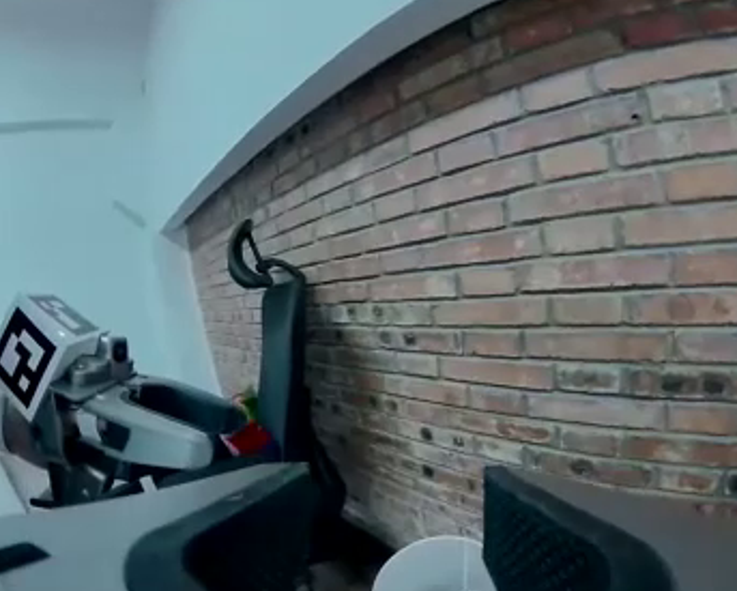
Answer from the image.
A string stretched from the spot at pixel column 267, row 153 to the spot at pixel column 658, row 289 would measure 110.6 centimetres.
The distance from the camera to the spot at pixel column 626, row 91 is 35.0 centimetres.
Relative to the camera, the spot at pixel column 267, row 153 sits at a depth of 103.1 centimetres.
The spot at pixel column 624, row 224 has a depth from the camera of 39.4 centimetres.
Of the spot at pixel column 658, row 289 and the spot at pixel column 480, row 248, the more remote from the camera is the spot at pixel column 480, row 248.
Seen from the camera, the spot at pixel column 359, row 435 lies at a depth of 93.3 centimetres.
